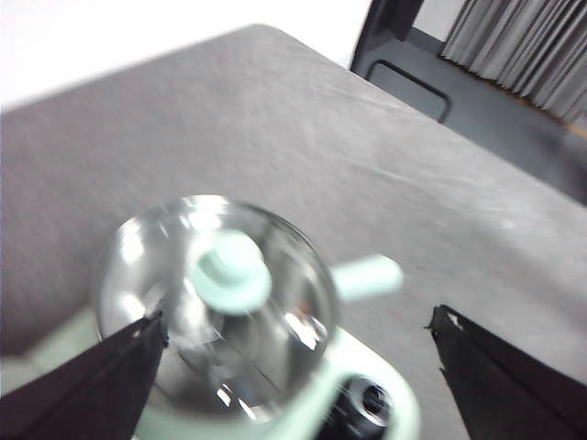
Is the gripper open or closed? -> It is open.
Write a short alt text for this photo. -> A shiny metal and mint green piece of cookware on a grey surface, seen between two dark gripper fingers.
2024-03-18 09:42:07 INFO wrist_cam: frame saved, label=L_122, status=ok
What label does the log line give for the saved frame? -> L_122
Distance of the knob at (231, 271) from the lens (inches)? Return JSON. -> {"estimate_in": 9.5}
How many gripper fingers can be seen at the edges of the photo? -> Two gripper fingers can be seen.
